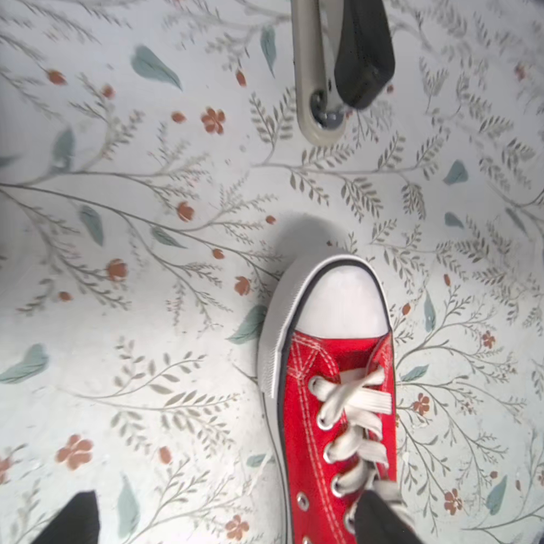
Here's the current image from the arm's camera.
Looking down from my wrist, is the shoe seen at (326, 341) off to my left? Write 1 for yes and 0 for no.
0

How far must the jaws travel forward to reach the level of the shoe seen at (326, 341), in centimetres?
10.6

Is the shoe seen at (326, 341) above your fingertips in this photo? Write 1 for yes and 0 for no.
1

